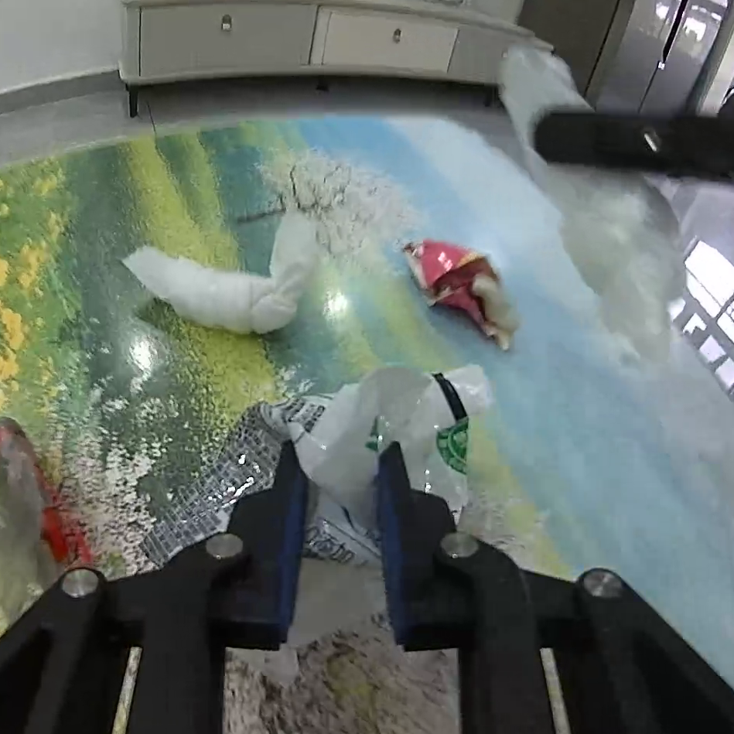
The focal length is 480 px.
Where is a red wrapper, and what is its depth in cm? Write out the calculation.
Pixel: (458, 281)
Endpoints: (450, 309), (482, 254)
Apparent size = √((482 - 450)² + (309 - 254)²) = 64 px
Physical size ≈ 3.2 cm
Depth = focal length · physical size / apparent size = 480 · 3.2 / 64 = 24.0 cm
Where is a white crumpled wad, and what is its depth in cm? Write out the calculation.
Pixel: (225, 293)
Endpoints: (161, 301), (320, 260)
Apparent size = √((320 - 161)² + (301 - 260)²) = 164 px
Physical size ≈ 7.3 cm
Depth = focal length · physical size / apparent size = 480 · 7.3 / 164 = 21.4 cm
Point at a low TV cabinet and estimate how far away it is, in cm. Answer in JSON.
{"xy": [303, 35], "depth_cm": 137.5}
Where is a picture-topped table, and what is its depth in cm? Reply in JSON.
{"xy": [619, 506], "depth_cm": 17.8}
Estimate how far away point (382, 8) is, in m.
1.40
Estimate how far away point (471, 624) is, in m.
0.06
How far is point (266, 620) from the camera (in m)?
0.06
